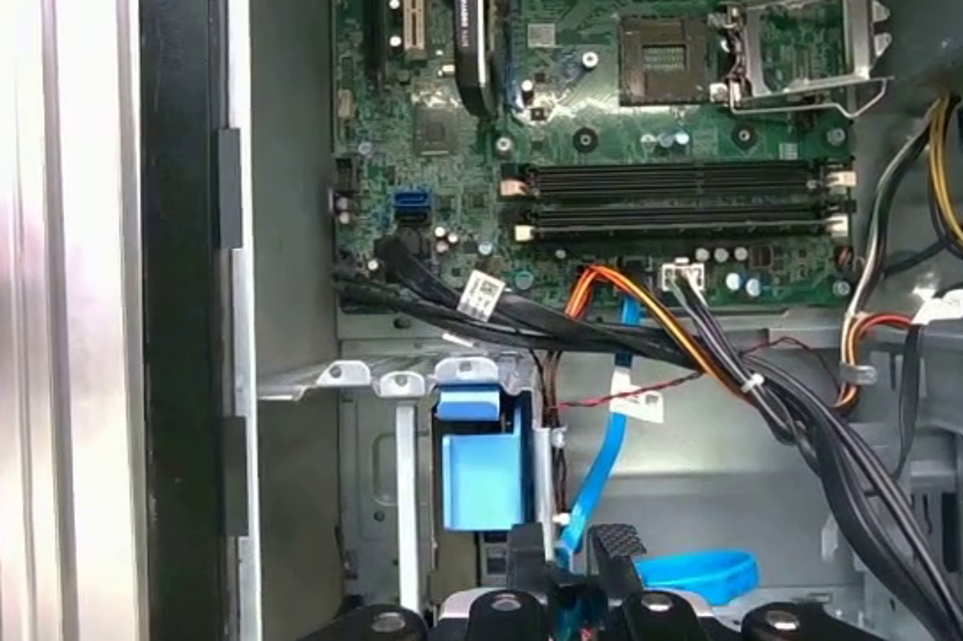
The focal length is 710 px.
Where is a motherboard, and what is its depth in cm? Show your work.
Pixel: (635, 50)
Endpoints: (334, 79), (867, 79)
Size in pixels = 867 - 334 = 533 px
True size ≈ 24.4 cm
Depth = focal length · true size / size in pixels = 710 · 24.4 / 533 = 32.5 cm
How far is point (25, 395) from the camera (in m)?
0.361
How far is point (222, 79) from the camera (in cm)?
18.6
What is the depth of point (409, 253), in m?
0.284
